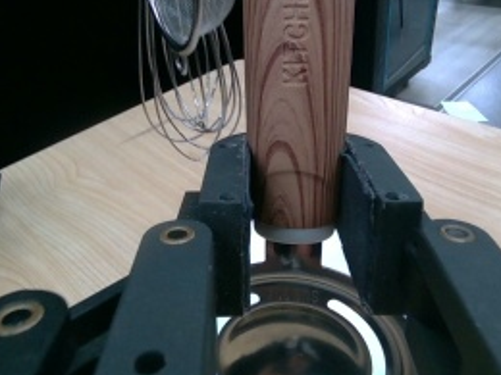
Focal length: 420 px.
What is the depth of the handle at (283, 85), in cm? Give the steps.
True size ≈ 2.3 cm
Endpoints: (245, 85), (347, 85)
Apparent size = 347 - 245 = 102 px
Depth = focal length · true size / apparent size = 420 · 2.3 / 102 = 9.5 cm
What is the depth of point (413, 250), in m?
0.076
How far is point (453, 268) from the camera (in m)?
0.064
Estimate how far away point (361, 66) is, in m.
1.606
